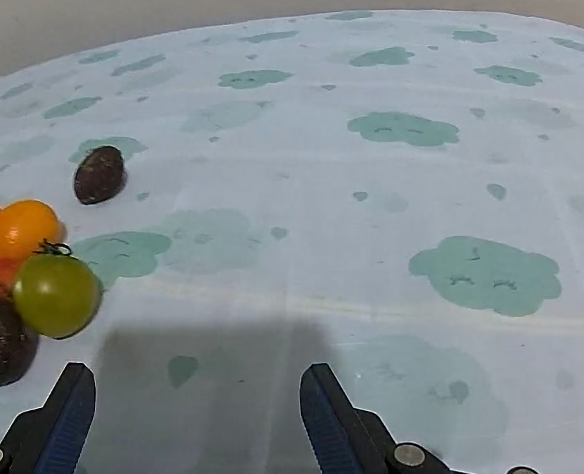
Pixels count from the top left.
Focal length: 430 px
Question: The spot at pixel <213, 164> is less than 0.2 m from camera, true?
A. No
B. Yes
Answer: A

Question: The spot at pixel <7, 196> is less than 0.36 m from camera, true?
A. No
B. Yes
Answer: B

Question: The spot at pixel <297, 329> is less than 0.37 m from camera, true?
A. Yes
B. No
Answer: A

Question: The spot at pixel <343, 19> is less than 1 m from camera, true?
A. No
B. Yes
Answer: B

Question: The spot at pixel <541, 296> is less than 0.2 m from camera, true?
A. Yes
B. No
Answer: A

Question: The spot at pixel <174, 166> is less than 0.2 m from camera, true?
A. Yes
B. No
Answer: B

